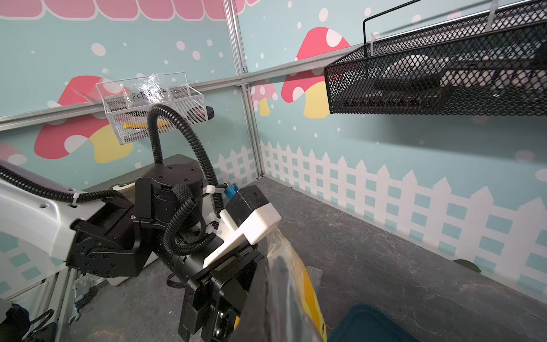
Camera distance of the blue tray seen at (x=366, y=324) (cm)?

34.1

Camera distance of the spot at (x=481, y=159) (cm)?

36.8

Camera distance of the spot at (x=452, y=105) (cm)?

24.6

Camera distance of the spot at (x=151, y=205) (cm)?

23.0

Camera distance of the spot at (x=396, y=237) (cm)?

49.5

Camera distance of the spot at (x=69, y=223) (cm)?

21.5

Is the distance from the camera to the spot at (x=67, y=305) greater than the distance to the spot at (x=102, y=200)?

yes

Now find how far the spot at (x=69, y=223) is from the blue tray seen at (x=366, y=324). (in cm)

46.5

